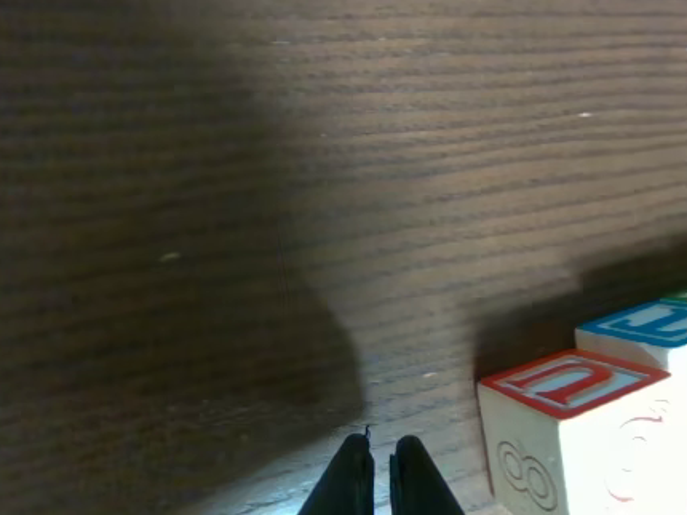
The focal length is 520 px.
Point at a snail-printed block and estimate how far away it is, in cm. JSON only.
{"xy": [590, 483], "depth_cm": 9.5}
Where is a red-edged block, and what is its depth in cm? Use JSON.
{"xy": [572, 381], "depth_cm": 10.8}
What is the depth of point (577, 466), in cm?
9.4
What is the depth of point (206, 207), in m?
0.095
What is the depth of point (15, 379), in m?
0.084
